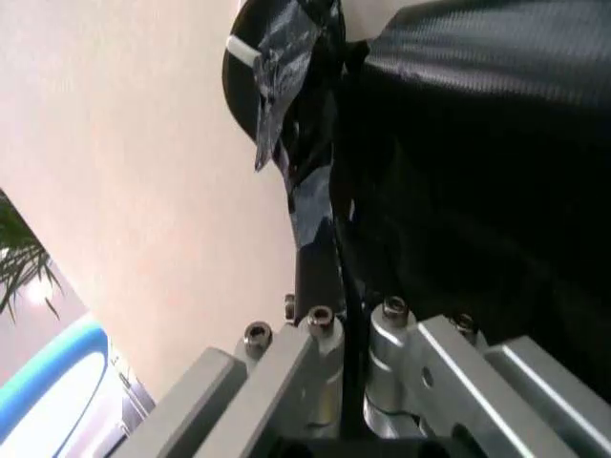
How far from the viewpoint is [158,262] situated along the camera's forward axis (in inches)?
11.74

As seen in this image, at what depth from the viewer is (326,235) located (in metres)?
0.131

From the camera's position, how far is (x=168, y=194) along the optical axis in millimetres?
248

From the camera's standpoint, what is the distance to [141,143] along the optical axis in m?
0.236
